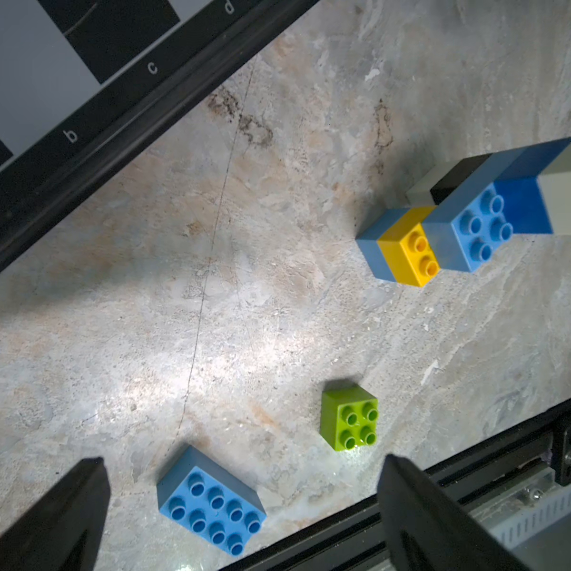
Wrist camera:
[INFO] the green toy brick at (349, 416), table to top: 24 mm
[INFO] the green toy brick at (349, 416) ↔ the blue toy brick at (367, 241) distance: 106 mm
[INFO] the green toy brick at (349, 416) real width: 36 mm
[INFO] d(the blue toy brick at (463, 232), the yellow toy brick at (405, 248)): 27 mm
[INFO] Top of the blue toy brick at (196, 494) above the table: 23 mm
